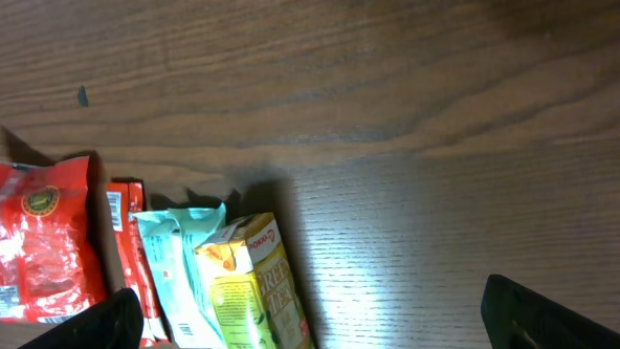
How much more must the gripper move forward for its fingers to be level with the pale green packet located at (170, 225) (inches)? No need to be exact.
6 inches
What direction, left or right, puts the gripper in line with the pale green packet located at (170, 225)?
left
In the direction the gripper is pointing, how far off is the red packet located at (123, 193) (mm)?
180 millimeters
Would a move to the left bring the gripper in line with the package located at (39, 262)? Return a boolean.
true
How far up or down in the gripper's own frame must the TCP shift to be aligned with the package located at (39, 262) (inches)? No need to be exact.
down: 4 inches
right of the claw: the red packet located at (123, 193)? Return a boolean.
false
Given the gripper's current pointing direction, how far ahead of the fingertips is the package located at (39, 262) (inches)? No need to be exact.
6 inches
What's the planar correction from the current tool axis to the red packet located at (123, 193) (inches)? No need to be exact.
left: 6 inches / down: 2 inches
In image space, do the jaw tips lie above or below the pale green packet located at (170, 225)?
below
